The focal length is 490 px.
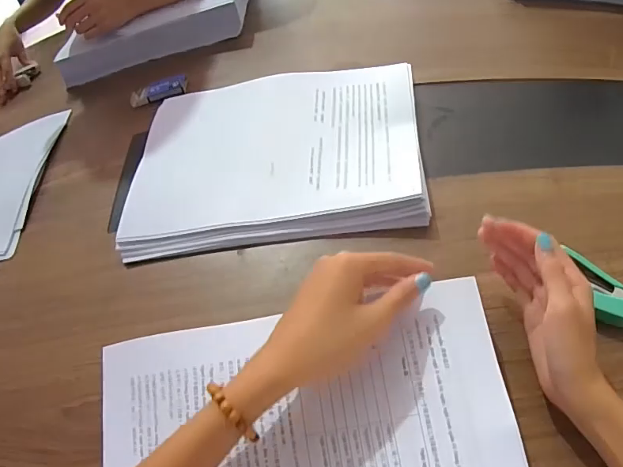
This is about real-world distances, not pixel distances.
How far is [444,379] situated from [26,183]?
0.562m

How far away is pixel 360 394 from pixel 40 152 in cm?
54.7

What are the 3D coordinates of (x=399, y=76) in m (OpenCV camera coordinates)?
(0.090, -0.177, 0.520)

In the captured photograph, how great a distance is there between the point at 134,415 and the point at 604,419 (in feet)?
1.096

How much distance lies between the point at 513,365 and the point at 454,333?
70mm

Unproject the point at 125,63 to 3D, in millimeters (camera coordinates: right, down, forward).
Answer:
(-286, -260, 665)

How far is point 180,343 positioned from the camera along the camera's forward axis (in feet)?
1.163

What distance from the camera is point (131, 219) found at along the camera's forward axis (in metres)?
0.474

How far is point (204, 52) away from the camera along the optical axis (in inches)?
26.16

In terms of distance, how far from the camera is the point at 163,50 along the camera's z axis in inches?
25.81

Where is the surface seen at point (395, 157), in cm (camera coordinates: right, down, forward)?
(7.7, -7.3, 45.3)

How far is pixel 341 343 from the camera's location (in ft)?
0.900

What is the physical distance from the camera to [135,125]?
0.588 meters

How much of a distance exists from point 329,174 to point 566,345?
0.265 meters

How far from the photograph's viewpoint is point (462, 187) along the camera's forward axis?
1.448 feet

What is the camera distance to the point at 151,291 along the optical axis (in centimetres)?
45.0

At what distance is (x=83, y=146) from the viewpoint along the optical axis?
59.9 centimetres

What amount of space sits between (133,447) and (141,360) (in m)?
0.066
